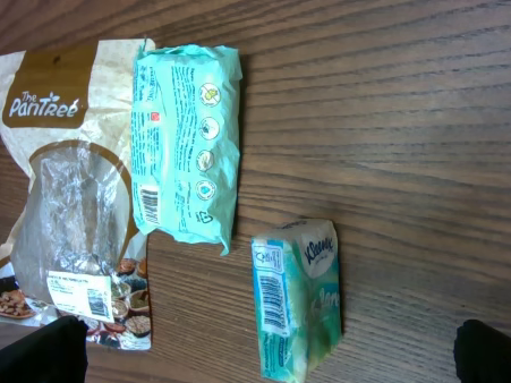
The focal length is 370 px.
Held up as a printed transparency and seen from its printed side, which side of the barcode at (x=272, y=279) would the soft green plastic snack packet at (x=186, y=154) be on, left or right? left
Assuming the lens faces north, is the soft green plastic snack packet at (x=186, y=154) east or west of the barcode at (x=272, y=279)? west
